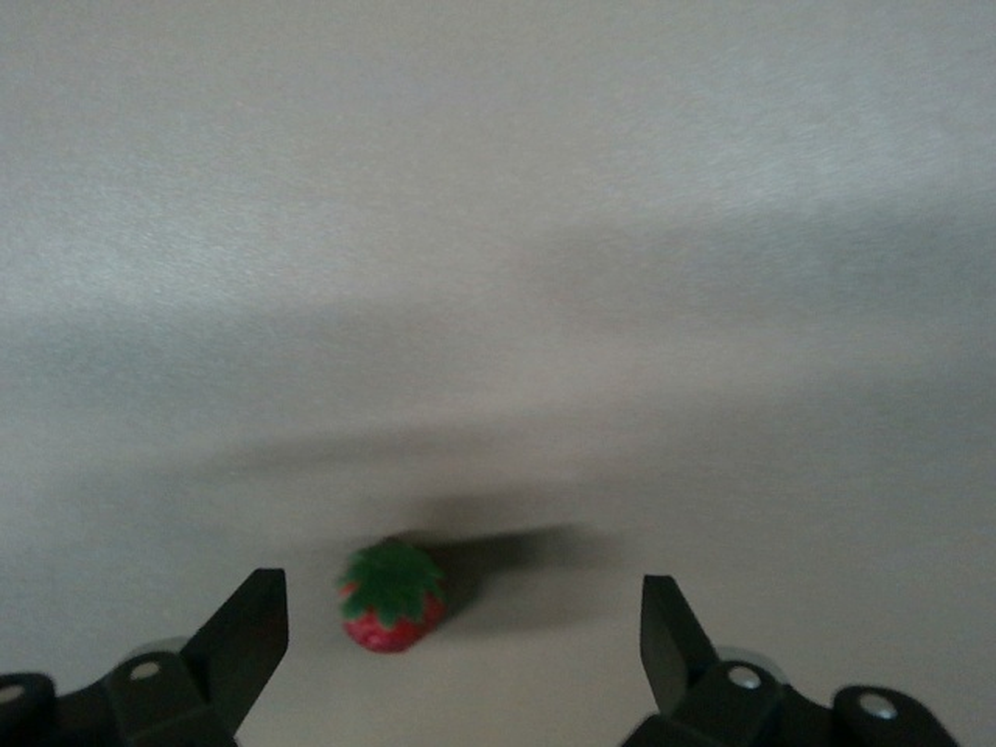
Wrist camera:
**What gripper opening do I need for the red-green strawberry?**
3.0 cm, roughly.

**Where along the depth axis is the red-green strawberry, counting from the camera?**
Somewhere near 17.5 cm.

